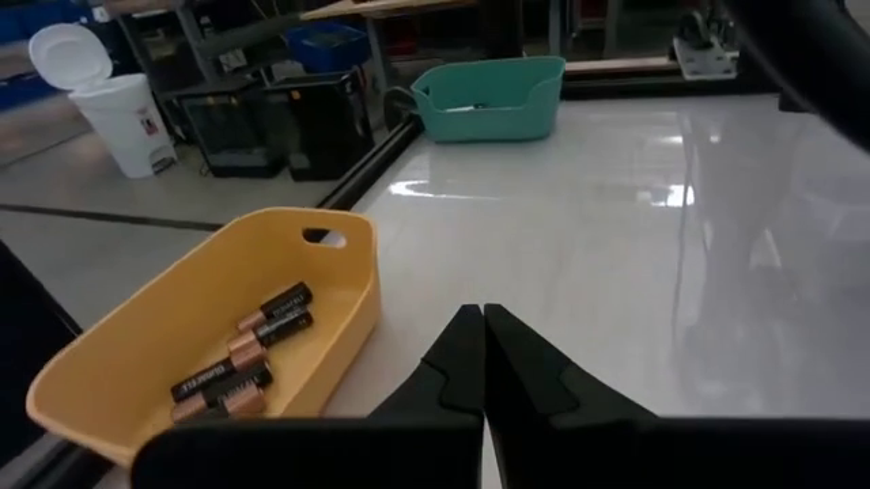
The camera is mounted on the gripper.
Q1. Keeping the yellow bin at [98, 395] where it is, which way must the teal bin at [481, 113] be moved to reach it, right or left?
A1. Left

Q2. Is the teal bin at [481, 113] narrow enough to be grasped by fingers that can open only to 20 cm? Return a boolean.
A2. True

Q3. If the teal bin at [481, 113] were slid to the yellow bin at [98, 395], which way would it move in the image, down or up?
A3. Down

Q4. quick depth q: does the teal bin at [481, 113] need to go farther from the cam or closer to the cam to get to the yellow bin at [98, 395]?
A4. Closer

